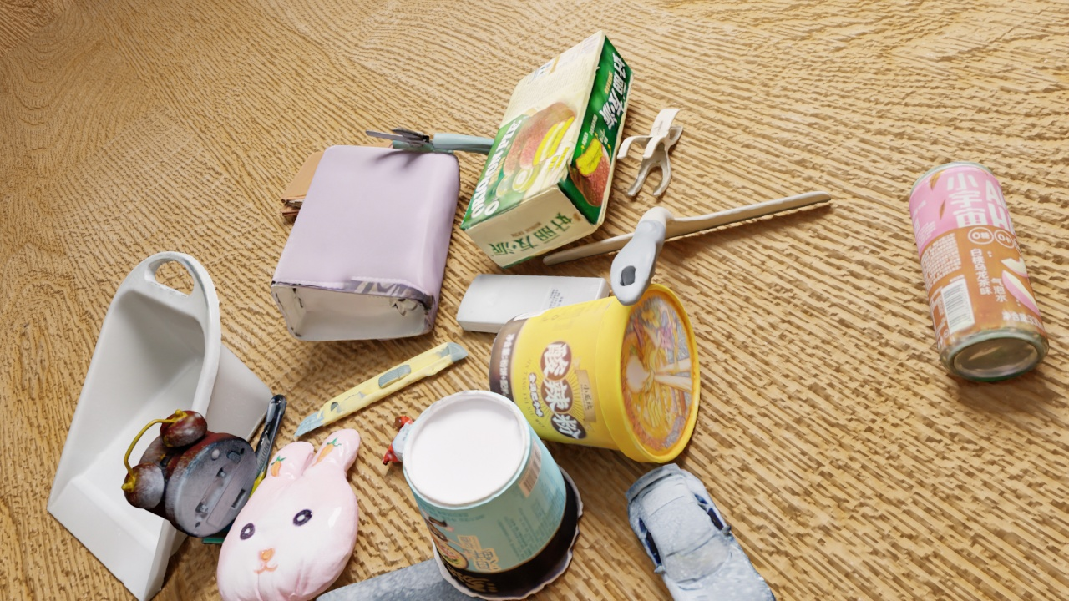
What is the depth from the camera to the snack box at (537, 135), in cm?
72.3
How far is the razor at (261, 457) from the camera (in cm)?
67.6
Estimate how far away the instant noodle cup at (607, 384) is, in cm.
53.9
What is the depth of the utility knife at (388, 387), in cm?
68.4
